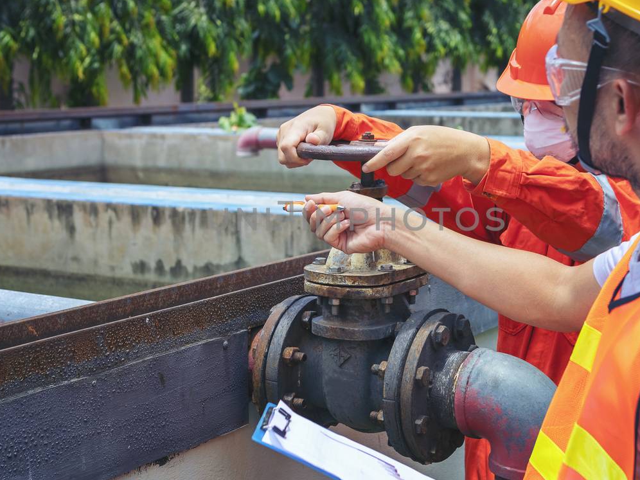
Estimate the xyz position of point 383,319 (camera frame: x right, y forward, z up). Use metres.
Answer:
(0.12, 1.87, -0.15)

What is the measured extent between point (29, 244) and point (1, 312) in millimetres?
1856

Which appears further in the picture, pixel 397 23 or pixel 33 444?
pixel 397 23

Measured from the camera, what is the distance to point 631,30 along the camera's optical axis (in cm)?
114

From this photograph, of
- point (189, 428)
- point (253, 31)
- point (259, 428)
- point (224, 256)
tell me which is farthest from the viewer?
point (253, 31)

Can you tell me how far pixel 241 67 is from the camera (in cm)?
2216

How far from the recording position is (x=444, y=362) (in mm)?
1831

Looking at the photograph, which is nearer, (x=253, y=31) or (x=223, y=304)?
(x=223, y=304)

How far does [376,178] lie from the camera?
2.13m

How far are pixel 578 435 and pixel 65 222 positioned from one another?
2.95 metres

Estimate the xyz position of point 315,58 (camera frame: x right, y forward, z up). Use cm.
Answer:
(-8, 1850, 347)

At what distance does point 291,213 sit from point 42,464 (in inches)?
61.8

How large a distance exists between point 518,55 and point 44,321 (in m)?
1.24

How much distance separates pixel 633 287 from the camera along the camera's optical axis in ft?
3.73

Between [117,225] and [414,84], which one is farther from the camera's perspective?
[414,84]

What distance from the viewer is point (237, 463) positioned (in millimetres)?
2056

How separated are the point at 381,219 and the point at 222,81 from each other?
605 inches

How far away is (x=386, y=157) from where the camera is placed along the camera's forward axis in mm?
1768

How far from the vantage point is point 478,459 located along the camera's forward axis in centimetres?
216

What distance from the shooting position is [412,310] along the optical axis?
91.8 inches

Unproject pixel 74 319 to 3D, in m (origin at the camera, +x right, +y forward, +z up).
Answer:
(-0.44, 1.78, -0.14)

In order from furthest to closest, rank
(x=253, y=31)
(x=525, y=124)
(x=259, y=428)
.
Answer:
1. (x=253, y=31)
2. (x=525, y=124)
3. (x=259, y=428)

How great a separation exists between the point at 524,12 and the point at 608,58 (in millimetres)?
22857
